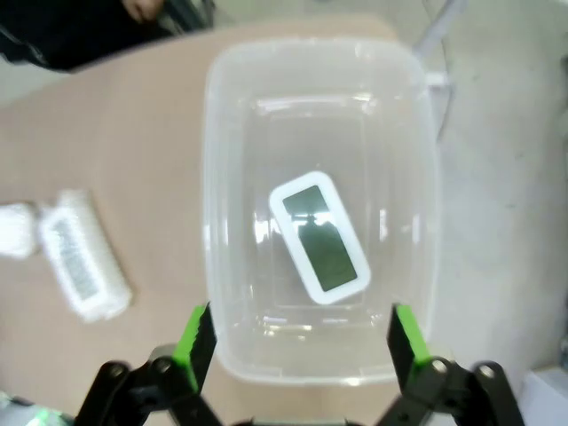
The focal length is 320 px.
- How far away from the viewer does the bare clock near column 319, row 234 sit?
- I'd say 13.0 in.
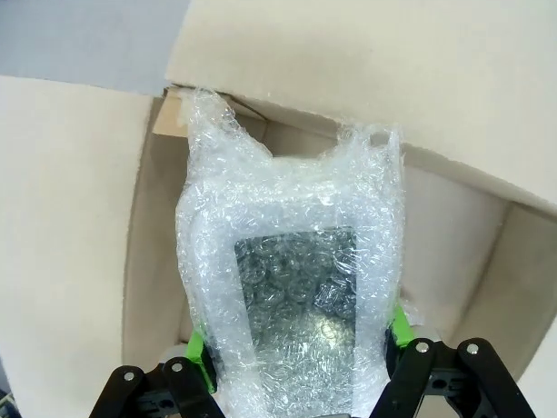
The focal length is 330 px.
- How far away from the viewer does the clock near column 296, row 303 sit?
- I'd say 4.2 in.
